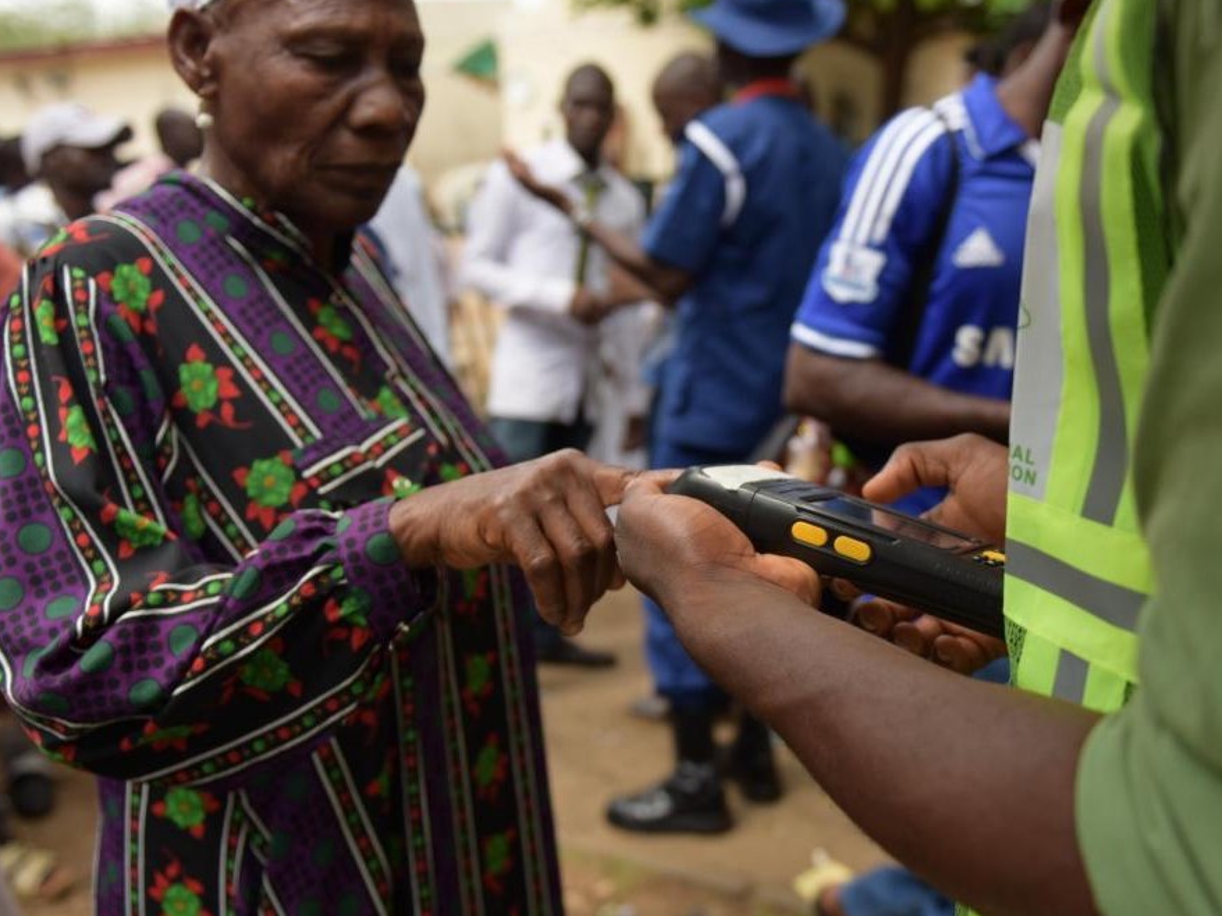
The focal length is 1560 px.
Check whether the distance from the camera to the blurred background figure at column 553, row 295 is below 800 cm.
yes

